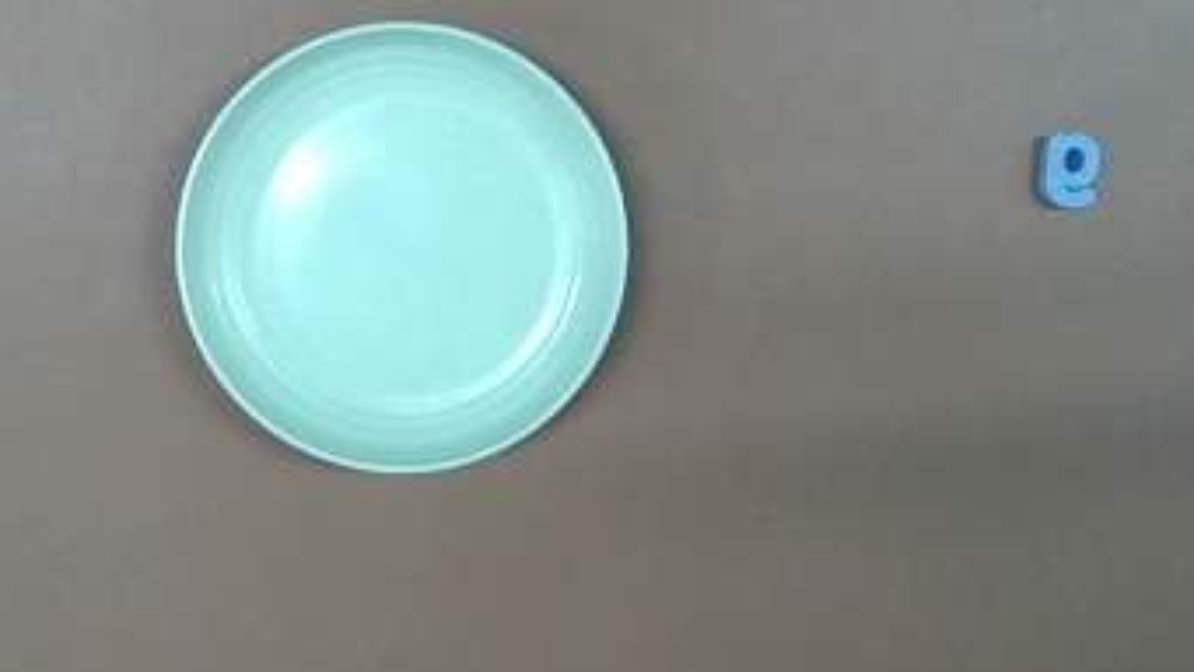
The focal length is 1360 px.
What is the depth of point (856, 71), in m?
0.617
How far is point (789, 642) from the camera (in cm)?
64.0
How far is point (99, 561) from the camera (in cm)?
64.6
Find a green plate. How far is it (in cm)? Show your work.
Position in the image: (404, 250)
Edge pixels: (176, 248), (628, 248)
Span in pixels = 628 - 176 = 452 px
Actual span ~ 20.1 cm
Depth = focal length * actual span / span in pixels = 1360 * 20.1 / 452 = 60.5 cm
